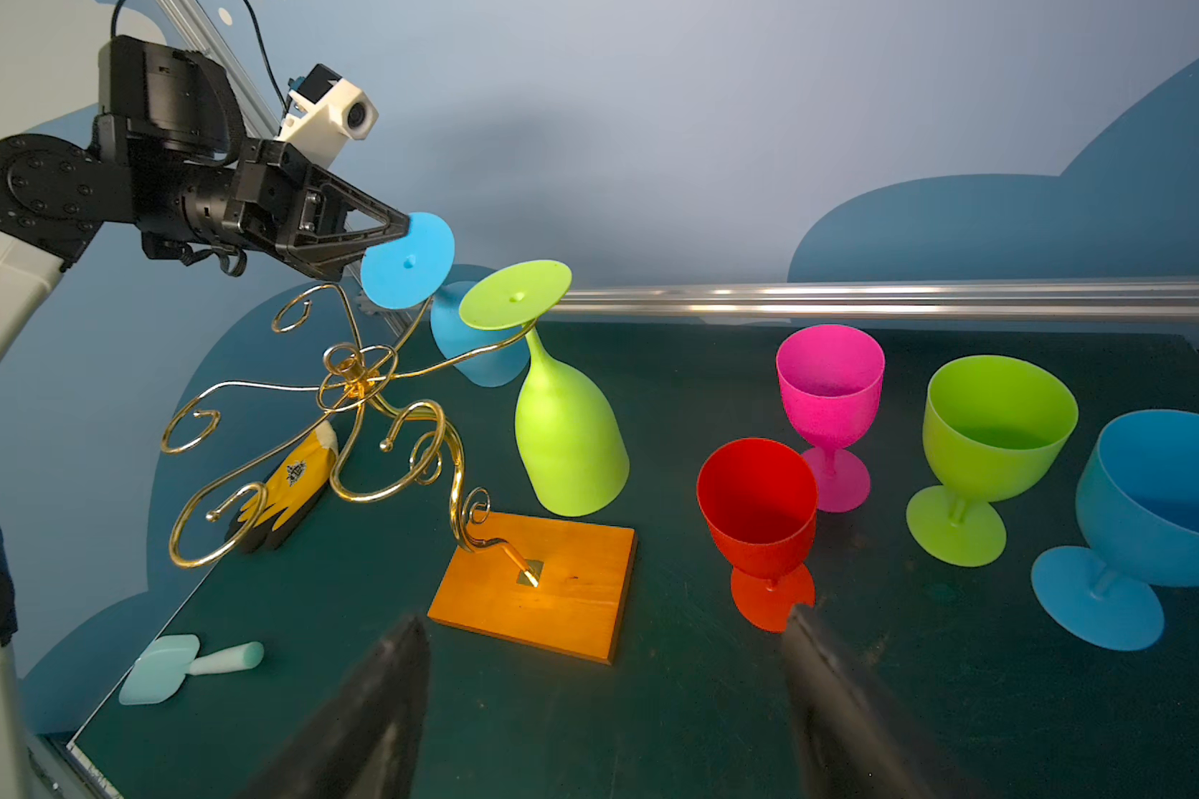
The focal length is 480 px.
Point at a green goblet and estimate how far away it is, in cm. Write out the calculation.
Location: (1000, 407)
Edges: (920, 545), (1027, 361)
Size in pixels = √((1027 - 920)² + (545 - 361)²) = 213 px
Actual size ≈ 18.2 cm
Depth = focal length · actual size / size in pixels = 480 · 18.2 / 213 = 41.0 cm
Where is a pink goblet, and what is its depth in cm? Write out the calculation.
Location: (832, 362)
Edges: (830, 324), (830, 512)
Size in pixels = 512 - 324 = 188 px
Actual size ≈ 18.6 cm
Depth = focal length · actual size / size in pixels = 480 · 18.6 / 188 = 47.5 cm
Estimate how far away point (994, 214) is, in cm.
51.0
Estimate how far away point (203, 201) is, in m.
0.343
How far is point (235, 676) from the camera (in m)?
0.572
